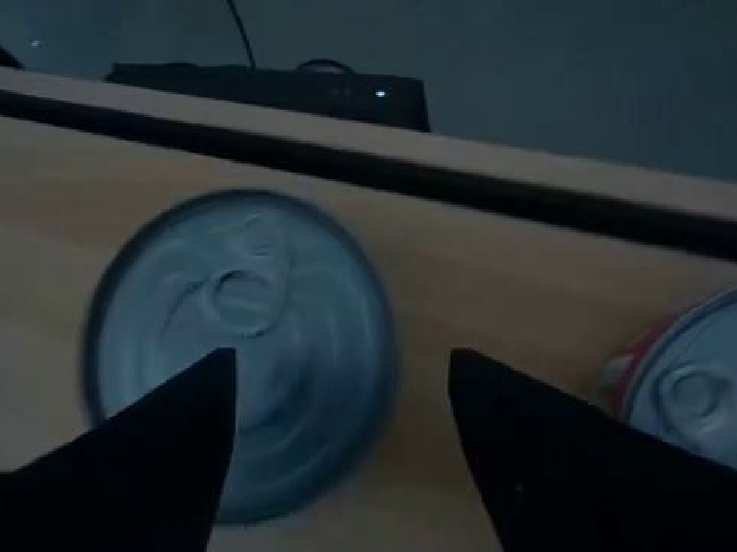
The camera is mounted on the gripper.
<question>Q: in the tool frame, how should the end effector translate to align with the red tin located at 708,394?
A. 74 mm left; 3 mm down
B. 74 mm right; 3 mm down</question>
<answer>B.</answer>
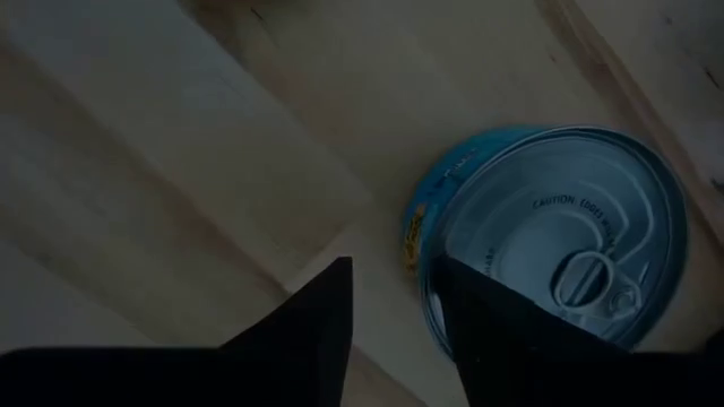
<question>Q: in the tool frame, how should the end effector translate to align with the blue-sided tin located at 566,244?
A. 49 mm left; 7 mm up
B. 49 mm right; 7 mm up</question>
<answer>B.</answer>
